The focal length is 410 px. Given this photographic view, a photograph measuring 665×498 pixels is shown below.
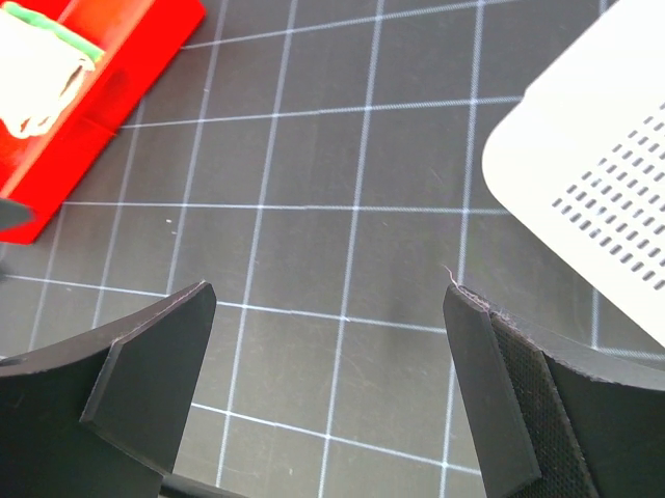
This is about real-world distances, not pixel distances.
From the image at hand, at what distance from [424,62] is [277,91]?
16.7 cm

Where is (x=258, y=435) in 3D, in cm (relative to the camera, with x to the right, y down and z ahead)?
(-7.4, 18.2, 39.4)

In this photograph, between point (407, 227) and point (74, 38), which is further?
point (74, 38)

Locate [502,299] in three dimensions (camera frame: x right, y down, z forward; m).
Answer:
(0.142, 0.043, 0.342)

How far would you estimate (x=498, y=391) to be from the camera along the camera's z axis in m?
0.102

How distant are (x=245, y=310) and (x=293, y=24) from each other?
0.339 meters

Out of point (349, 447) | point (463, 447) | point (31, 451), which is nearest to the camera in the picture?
point (31, 451)

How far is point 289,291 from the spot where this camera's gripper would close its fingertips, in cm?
26.7

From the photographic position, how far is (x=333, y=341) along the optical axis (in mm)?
386

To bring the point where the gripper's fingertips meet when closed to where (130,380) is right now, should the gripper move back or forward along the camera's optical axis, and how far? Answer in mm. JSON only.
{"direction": "back", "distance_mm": 59}

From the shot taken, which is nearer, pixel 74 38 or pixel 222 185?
pixel 222 185

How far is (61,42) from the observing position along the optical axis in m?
0.513

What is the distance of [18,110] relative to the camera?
517mm

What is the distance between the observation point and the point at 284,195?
437 mm

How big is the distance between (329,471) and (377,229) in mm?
226

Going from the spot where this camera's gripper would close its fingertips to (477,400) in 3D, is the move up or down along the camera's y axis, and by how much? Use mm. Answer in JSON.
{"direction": "down", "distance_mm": 26}

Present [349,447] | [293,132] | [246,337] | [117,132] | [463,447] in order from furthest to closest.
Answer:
[117,132] > [293,132] > [246,337] > [349,447] > [463,447]

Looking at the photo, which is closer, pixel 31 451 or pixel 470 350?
pixel 31 451

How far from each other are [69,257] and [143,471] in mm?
532

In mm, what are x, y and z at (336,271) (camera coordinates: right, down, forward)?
(2, 22, 399)

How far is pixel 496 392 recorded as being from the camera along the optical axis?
4.09 inches

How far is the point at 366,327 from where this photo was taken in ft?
1.239

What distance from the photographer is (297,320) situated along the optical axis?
0.403 m

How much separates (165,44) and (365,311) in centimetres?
41.8

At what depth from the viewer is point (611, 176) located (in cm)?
32.3

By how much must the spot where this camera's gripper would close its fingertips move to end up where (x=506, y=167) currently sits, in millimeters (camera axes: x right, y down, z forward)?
(122, -74, 131)

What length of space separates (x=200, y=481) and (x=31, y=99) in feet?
1.653
